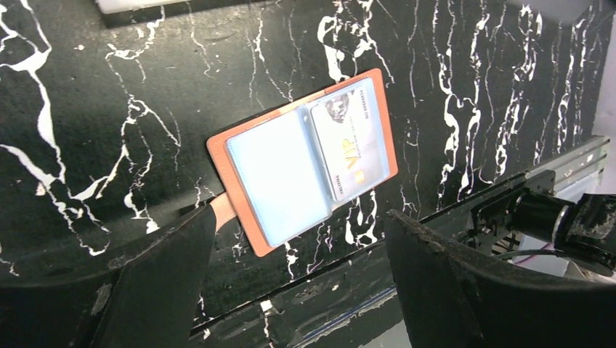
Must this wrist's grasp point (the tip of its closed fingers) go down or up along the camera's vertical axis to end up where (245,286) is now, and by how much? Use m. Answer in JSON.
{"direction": "down", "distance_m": 0.073}

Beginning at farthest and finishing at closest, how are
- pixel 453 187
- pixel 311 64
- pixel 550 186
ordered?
pixel 550 186 > pixel 453 187 > pixel 311 64

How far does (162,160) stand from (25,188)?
72 mm

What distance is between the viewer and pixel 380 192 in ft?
1.025

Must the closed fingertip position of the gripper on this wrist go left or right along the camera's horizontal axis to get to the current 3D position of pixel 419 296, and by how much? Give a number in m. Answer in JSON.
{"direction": "right", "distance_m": 0.042}

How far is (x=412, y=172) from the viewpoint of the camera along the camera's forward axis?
1.081 feet

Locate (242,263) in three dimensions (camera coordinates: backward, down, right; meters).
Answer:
(-0.254, 0.070, -0.048)

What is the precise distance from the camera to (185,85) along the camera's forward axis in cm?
20.1

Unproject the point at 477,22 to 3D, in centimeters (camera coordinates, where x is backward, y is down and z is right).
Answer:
(-32.5, -16.2, 18.3)

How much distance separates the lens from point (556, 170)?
0.502m

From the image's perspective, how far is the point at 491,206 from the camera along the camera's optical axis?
1.369 feet

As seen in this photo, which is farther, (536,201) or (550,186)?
(550,186)

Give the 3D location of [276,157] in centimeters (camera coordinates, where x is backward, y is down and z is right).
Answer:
(-23.6, -1.5, -1.9)

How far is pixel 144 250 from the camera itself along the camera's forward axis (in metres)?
0.092

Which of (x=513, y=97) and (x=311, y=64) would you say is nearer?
(x=311, y=64)

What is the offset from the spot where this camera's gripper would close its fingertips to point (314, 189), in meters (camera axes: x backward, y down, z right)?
(-0.104, -0.008, 0.012)

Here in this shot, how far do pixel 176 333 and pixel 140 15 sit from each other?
172 millimetres

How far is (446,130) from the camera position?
34.1cm

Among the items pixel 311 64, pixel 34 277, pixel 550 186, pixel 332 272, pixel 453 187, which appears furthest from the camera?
pixel 550 186

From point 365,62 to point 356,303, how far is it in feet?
0.801

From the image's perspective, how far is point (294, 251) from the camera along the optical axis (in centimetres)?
27.7

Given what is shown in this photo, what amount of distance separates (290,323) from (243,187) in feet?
0.498

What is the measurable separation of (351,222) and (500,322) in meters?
0.242

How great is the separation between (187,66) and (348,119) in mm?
127

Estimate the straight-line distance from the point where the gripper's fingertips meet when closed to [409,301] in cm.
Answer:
6.1

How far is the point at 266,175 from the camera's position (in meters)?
0.235

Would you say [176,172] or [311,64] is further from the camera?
[311,64]
